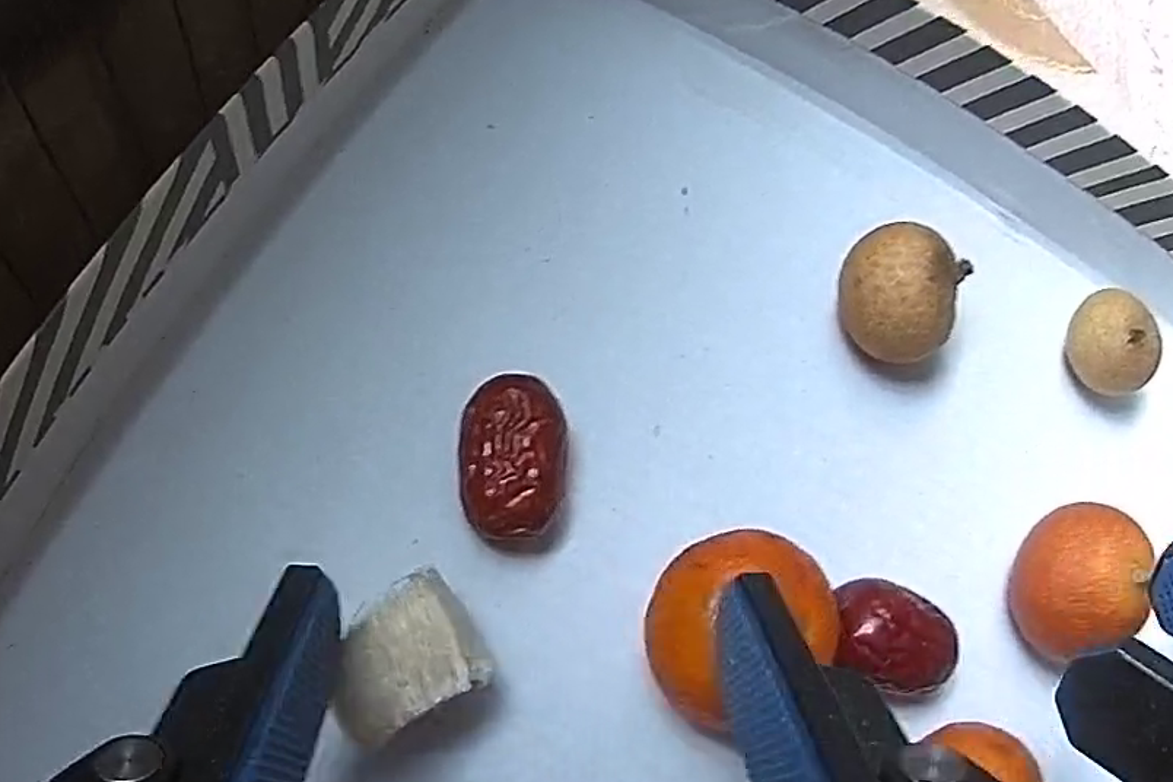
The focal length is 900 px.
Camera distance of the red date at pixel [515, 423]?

Roughly 15.0cm

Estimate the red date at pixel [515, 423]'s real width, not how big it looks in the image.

Roughly 1.8cm

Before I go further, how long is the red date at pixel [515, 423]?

Roughly 2.9cm

